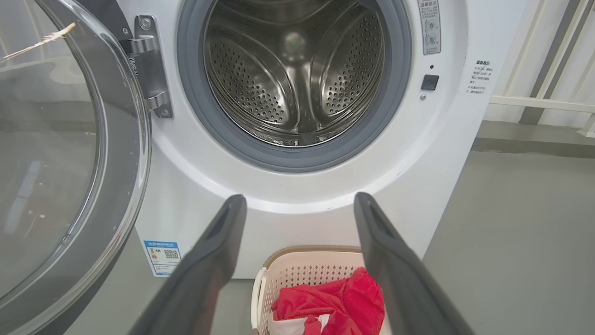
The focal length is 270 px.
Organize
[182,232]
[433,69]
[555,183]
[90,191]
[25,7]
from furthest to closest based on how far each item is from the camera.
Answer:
1. [555,183]
2. [182,232]
3. [433,69]
4. [90,191]
5. [25,7]

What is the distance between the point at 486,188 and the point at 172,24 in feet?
3.455

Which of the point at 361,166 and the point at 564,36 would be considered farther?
the point at 564,36

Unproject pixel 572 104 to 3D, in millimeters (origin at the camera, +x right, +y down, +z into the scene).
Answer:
(1364, -311, 1290)

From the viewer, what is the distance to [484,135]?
4.037 feet

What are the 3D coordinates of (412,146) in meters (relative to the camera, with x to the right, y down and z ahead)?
(0.185, -0.034, 0.438)

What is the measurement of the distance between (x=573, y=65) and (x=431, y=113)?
1.446 metres

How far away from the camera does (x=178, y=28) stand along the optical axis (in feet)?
1.123

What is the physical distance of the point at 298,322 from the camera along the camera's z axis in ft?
1.334

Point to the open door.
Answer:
(25, 185)

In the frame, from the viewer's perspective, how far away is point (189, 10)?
1.084 ft

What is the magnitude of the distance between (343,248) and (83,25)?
0.488 meters

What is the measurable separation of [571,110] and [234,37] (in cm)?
169.3

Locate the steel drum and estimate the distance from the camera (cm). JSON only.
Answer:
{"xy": [293, 57], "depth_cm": 68.5}

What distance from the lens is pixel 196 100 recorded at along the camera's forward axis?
0.395 meters

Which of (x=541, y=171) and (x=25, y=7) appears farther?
(x=541, y=171)

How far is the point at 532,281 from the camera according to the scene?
0.627m

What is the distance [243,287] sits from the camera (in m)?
0.585

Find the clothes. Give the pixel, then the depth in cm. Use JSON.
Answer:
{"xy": [333, 314], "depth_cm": 40.6}

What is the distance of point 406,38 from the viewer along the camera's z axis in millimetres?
355
